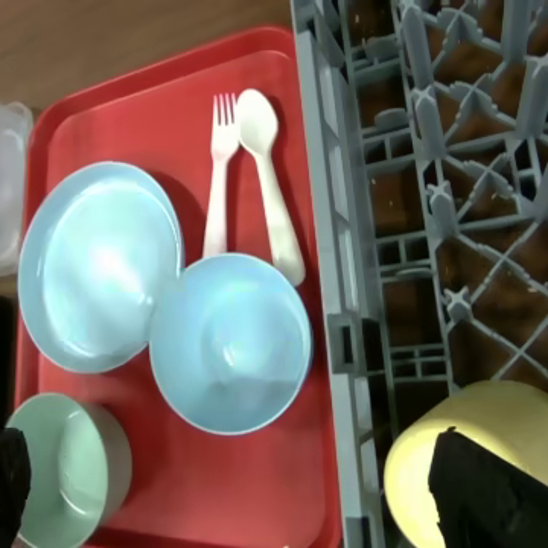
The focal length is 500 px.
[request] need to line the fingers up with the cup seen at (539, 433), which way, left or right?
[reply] Right, that's it.
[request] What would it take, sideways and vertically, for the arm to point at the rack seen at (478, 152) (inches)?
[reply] Translate 6.2 in right and 0.4 in up.
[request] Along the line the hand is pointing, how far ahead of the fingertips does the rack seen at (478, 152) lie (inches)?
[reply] Estimated 9.7 in.
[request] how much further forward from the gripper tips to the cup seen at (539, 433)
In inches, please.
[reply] Around 2.9 in to go.
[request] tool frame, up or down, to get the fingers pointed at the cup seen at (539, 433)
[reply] The gripper should go down.
